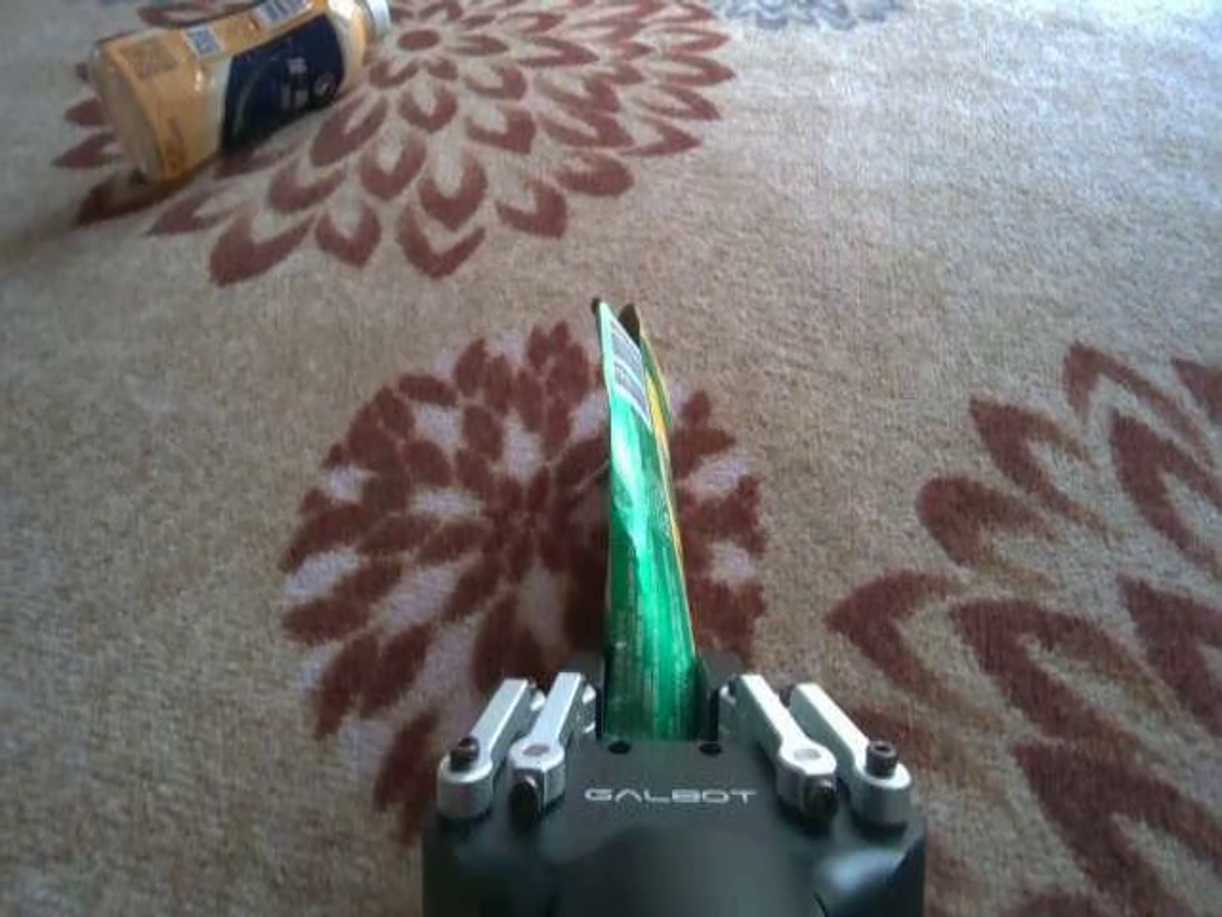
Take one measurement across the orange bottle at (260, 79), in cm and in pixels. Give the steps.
True span: about 18.6 cm
Edge pixels: (108, 117), (371, 52)
Apparent span = sqrt((371 - 108)^2 + (117 - 52)^2) = 271 px
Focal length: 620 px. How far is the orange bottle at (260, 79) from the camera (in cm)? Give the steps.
Depth = focal length * true span / apparent span = 620 * 18.6 / 271 = 42.6 cm
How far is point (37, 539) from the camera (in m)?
0.273
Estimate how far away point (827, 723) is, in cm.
15.0
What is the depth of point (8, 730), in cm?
22.8
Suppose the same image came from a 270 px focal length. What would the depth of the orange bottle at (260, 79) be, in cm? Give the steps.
Depth = focal length * true span / apparent span = 270 * 18.6 / 271 = 18.5 cm
